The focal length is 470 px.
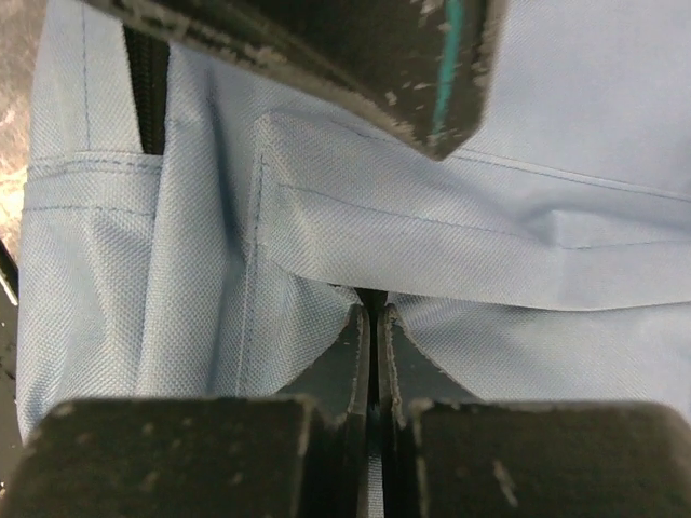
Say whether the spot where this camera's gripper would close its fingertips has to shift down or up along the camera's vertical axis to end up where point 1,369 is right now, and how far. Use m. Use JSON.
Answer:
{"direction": "down", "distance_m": 0.029}

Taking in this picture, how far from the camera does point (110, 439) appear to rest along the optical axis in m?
0.033

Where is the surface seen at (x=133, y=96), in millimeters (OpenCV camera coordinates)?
(-56, -43, 129)

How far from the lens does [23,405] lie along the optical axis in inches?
5.70

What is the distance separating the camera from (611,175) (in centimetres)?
19.1

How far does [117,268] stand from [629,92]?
0.682 feet

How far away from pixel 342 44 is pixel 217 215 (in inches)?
3.23

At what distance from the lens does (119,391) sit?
127mm

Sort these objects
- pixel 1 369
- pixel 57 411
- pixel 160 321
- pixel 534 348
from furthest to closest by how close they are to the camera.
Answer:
pixel 1 369
pixel 534 348
pixel 160 321
pixel 57 411

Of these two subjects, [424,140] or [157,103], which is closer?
[424,140]

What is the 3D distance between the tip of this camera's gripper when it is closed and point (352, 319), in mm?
24

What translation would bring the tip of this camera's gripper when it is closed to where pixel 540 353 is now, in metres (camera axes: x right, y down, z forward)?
(0.062, 0.018, 0.018)

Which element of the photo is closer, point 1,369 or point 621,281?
point 621,281

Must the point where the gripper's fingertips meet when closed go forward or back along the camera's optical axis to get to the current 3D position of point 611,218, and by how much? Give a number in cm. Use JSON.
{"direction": "forward", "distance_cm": 3.2}

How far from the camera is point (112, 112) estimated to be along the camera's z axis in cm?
13.0

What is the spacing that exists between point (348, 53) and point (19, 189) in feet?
0.626

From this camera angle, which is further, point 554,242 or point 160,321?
point 554,242

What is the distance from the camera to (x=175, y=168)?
131 millimetres

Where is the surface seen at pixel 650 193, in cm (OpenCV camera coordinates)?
(13.4, -2.9, 19.5)

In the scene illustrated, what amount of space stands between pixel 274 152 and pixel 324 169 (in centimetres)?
1.5

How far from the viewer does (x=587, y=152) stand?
0.622 feet

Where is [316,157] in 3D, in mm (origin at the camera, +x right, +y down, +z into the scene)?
(-8, -30, 139)

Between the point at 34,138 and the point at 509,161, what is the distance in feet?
0.521

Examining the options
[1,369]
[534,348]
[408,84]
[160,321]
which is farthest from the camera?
[1,369]

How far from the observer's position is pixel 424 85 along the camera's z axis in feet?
0.256

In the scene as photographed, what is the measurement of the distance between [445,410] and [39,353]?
0.144 m

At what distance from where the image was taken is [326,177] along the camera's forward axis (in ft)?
0.452
